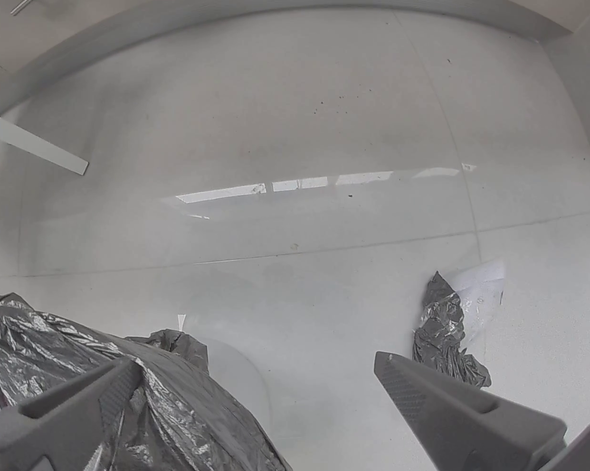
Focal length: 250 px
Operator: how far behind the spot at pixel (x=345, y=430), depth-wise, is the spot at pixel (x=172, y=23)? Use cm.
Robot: Depth difference is 5.7 cm.
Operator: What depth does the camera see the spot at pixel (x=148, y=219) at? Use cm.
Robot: Its depth is about 31.2 cm.
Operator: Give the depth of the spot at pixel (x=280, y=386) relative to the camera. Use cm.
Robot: That's 28.9 cm.
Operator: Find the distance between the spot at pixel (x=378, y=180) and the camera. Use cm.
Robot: It's 32.9 cm away.
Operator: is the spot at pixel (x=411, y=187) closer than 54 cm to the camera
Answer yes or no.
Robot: yes
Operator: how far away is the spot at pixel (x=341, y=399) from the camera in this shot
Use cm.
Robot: It's about 29.0 cm away.
